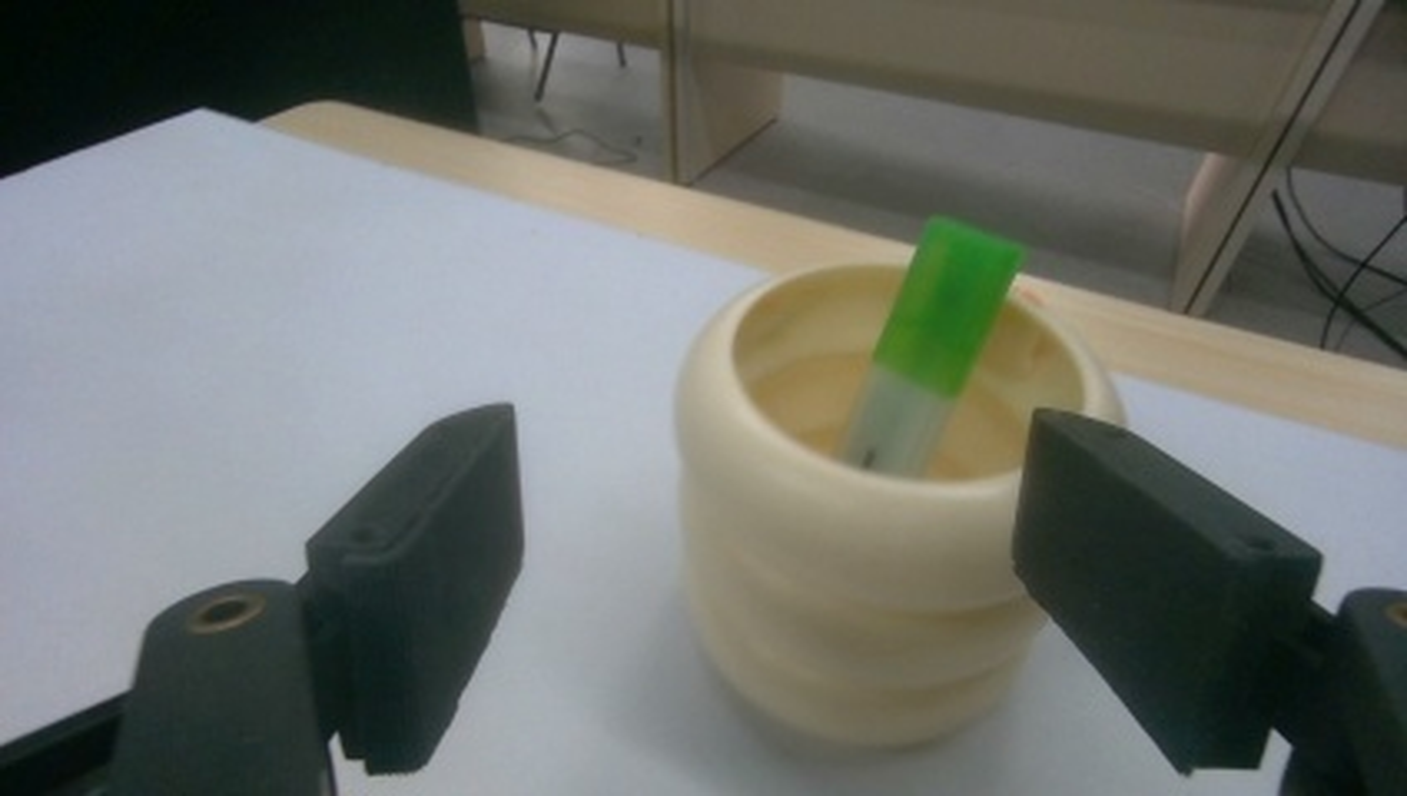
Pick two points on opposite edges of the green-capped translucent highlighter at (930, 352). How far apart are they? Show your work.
Physical size ≈ 2.3 cm
Edges: (884, 332), (969, 369)
Apparent size = √((969 - 884)² + (369 - 332)²) = 93 px
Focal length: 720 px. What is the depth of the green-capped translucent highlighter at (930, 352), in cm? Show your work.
Distance from the camera = focal length · physical size / apparent size = 720 · 2.3 / 93 = 17.8 cm
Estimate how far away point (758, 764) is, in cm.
19.6
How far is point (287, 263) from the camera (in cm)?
38.1
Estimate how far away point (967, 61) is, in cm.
137.4
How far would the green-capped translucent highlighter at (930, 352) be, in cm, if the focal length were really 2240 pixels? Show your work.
Distance from the camera = focal length · physical size / apparent size = 2240 · 2.3 / 93 = 55.4 cm
